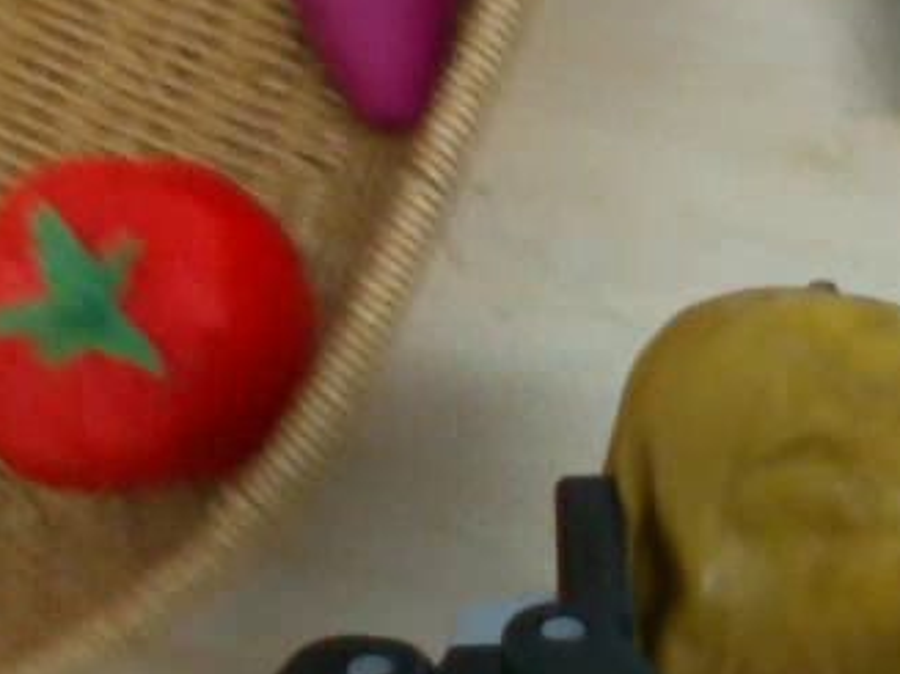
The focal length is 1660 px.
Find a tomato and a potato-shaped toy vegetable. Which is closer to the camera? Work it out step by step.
Tomato: at (133, 317), depth ~ 33.7 cm
Potato-shaped toy vegetable: at (824, 466), depth ~ 17.6 cm
Comparison: 17.6 < 33.7
Closer: potato-shaped toy vegetable
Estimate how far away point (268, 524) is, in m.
0.335
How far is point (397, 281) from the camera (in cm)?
32.9
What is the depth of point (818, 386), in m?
0.183
